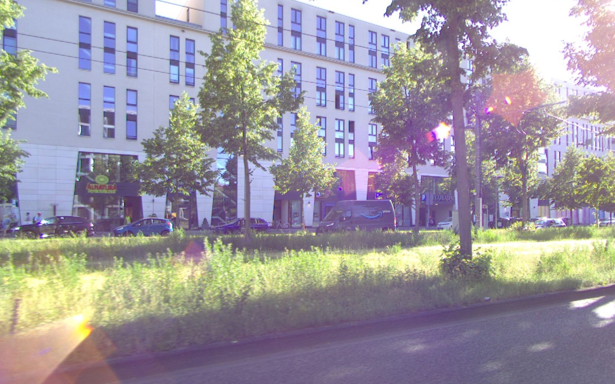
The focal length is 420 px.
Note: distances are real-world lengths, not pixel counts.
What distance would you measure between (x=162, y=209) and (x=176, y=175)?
13627 millimetres

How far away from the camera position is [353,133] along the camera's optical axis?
173 ft

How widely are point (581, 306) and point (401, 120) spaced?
63.2 feet

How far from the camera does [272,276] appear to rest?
682cm

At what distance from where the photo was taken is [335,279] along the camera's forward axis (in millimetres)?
6960

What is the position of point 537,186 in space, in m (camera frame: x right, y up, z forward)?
(25.86, 0.50, 47.77)

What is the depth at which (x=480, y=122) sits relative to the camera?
3143 centimetres

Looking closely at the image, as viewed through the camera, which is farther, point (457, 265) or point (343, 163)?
point (343, 163)

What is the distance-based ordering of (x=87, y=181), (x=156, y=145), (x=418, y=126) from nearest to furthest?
(x=418, y=126), (x=156, y=145), (x=87, y=181)

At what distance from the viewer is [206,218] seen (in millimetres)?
41712

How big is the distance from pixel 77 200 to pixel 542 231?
36.6 meters

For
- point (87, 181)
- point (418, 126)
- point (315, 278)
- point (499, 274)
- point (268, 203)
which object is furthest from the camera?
point (268, 203)

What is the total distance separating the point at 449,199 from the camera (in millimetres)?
61801

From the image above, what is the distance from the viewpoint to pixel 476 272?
25.7 feet

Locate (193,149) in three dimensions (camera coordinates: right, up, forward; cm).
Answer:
(-754, 268, 2750)

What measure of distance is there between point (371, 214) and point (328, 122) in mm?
22831

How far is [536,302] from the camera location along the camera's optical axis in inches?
272

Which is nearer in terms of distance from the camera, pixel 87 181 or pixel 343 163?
pixel 87 181

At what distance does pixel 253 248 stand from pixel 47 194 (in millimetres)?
28534

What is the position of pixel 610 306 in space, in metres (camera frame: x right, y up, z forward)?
(4.89, -1.78, 6.79)

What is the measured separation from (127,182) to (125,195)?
17.2 feet

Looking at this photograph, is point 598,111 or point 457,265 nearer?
point 457,265

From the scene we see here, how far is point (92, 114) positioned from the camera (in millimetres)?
37119
